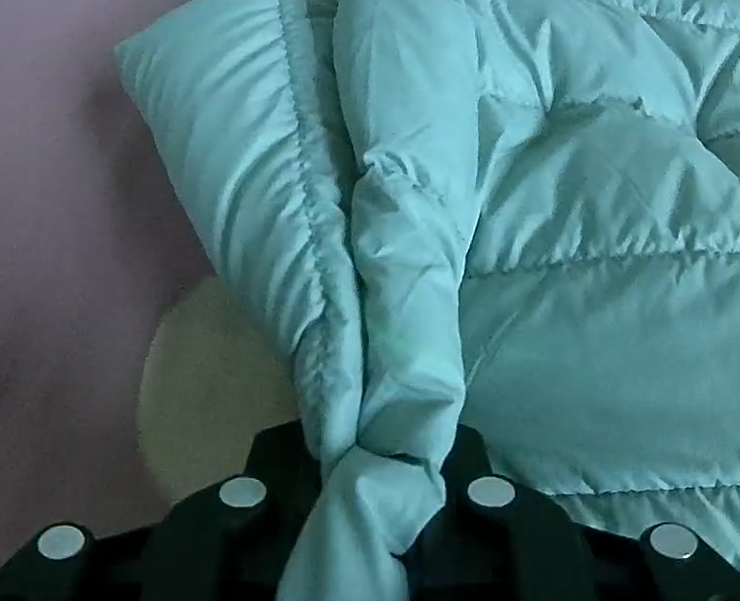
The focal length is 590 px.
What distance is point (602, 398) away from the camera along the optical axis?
0.370 ft

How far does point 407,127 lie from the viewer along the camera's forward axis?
0.116 m

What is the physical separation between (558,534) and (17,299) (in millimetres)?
154

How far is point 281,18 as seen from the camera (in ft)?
0.425

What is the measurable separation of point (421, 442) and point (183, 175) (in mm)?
74

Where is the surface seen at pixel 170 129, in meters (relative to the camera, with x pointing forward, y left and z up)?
(0.121, 0.044, 0.037)

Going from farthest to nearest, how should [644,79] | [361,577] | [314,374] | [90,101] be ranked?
[90,101]
[644,79]
[314,374]
[361,577]

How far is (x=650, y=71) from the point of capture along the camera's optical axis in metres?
0.145

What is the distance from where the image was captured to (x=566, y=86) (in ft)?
0.465

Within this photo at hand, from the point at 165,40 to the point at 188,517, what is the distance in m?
0.105

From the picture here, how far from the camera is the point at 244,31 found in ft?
0.403

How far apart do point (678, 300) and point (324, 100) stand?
9.0cm

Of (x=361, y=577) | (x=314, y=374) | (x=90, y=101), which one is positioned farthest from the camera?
(x=90, y=101)

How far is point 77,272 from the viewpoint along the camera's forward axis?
0.515 ft

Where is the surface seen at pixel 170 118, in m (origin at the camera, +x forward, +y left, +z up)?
(0.121, 0.045, 0.040)

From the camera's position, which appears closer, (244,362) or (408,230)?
(408,230)

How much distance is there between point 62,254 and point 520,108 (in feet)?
0.445

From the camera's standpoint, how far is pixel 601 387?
0.372 ft

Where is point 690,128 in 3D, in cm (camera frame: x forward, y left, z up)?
(14.2, -9.0, 4.6)

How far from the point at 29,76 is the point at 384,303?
178mm

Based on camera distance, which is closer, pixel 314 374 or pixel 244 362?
pixel 314 374

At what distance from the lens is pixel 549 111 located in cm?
14.1

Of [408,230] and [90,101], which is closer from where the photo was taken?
[408,230]
